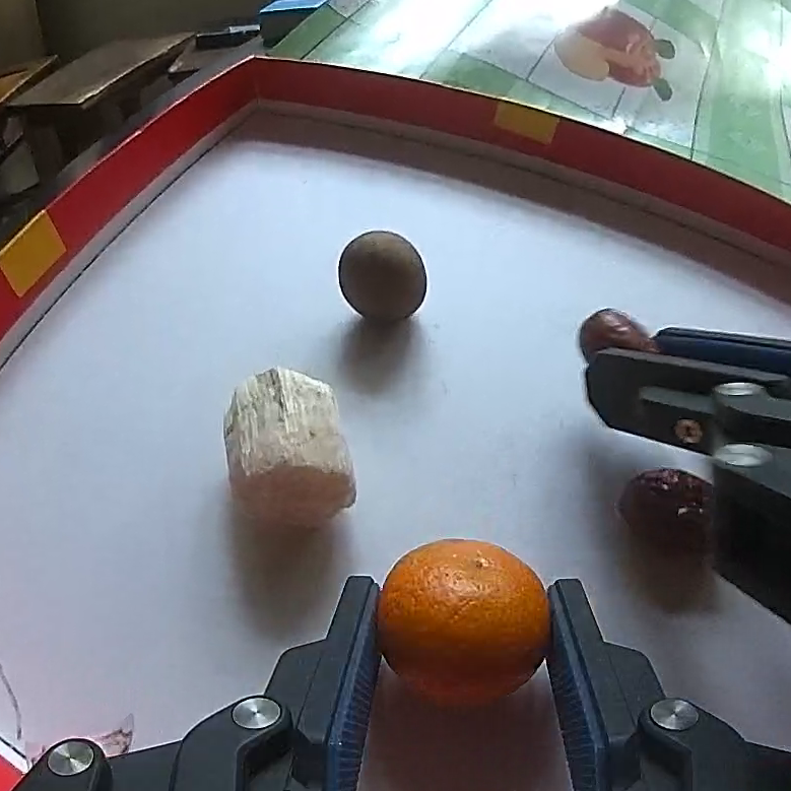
Ignore everything else; how wide is the orange (centimeters)? Digits only. 3.1
Work out how far the orange is from the camera's viewpoint. Answer in centimeters. Digits only. 10.3
